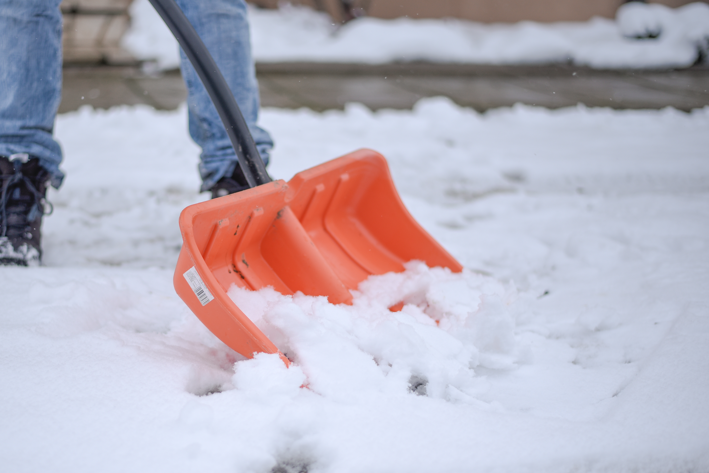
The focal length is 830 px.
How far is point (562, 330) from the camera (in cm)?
150.7
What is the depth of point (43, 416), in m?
1.15
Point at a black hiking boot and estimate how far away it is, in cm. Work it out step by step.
Pixel: (15, 212)
Endpoints: (8, 264), (23, 154)
Span in pixels = √((23 − 8)² + (264 − 154)²) = 111 px
Actual span ≈ 22.3 cm
Distance from the camera = focal length × actual span ÷ span in pixels = 830 × 22.3 ÷ 111 = 166.7 cm
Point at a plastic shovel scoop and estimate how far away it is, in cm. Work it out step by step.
Pixel: (296, 243)
Endpoints: (173, 283), (406, 211)
Span in pixels = √((406 − 173)² + (283 − 211)²) = 244 px
Actual span ≈ 43.3 cm
Distance from the camera = focal length × actual span ÷ span in pixels = 830 × 43.3 ÷ 244 = 147.3 cm
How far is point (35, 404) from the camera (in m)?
1.17
